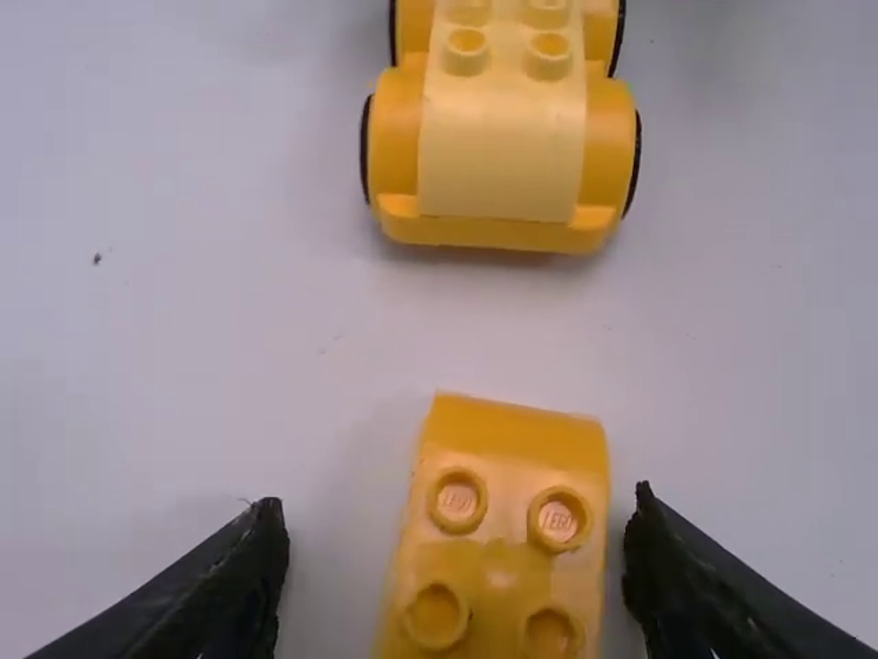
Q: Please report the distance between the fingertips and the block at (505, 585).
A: Something like 0.7 in.
